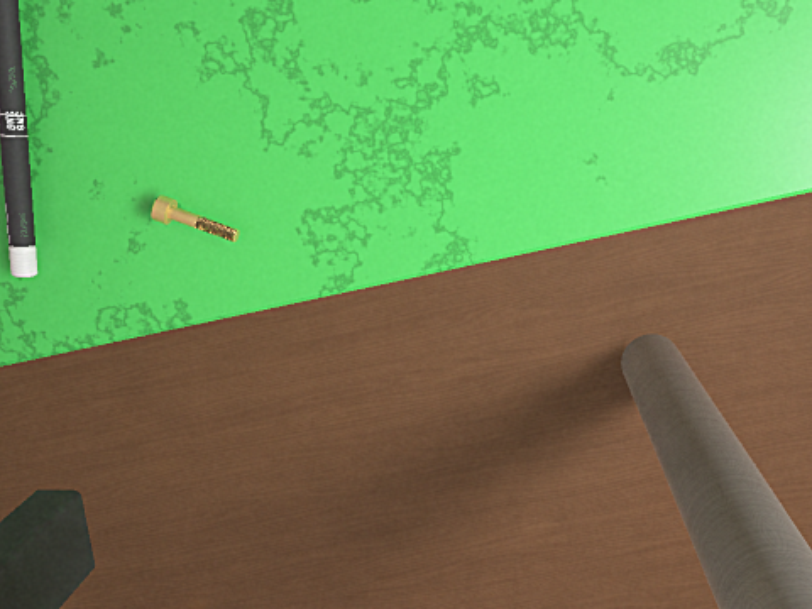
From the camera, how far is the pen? ~0.303 m.
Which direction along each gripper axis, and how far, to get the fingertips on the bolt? 0.137 m to the left, then 0.009 m up, then 0.211 m forward.
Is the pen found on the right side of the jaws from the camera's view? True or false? False.
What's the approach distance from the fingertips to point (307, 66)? ~0.222 m.
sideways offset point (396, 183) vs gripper 0.042 m to the left.
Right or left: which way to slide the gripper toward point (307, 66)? Left.
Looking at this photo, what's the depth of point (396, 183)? ~0.314 m.
